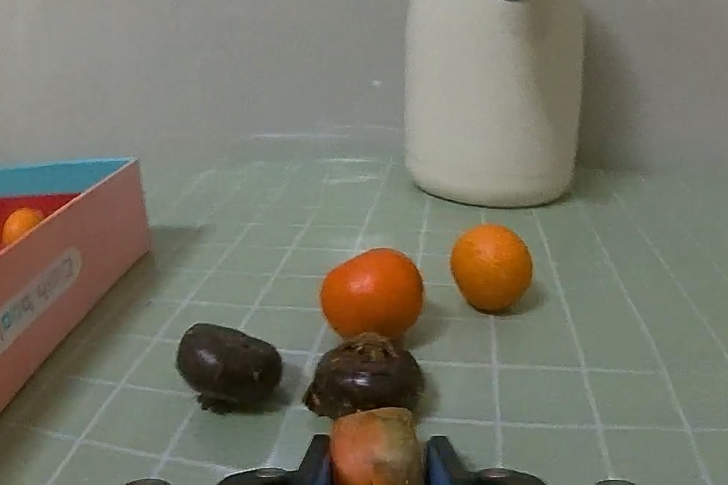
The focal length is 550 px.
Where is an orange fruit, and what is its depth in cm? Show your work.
Position in the image: (371, 292)
Endpoints: (320, 292), (423, 293)
Size in pixels = √((423 − 320)² + (293 − 292)²) = 103 px
Physical size ≈ 4.0 cm
Distance from the camera = focal length × physical size / size in pixels = 550 × 4.0 / 103 = 21.4 cm
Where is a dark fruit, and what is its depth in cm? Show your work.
Position in the image: (232, 368)
Endpoints: (176, 358), (278, 383)
Size in pixels = √((278 − 176)² + (383 − 358)²) = 105 px
Physical size ≈ 3.6 cm
Distance from the camera = focal length × physical size / size in pixels = 550 × 3.6 / 105 = 18.9 cm
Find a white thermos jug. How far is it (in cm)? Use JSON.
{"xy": [493, 23], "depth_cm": 29.0}
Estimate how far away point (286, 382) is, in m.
0.202
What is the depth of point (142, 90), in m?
0.502
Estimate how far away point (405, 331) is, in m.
0.215
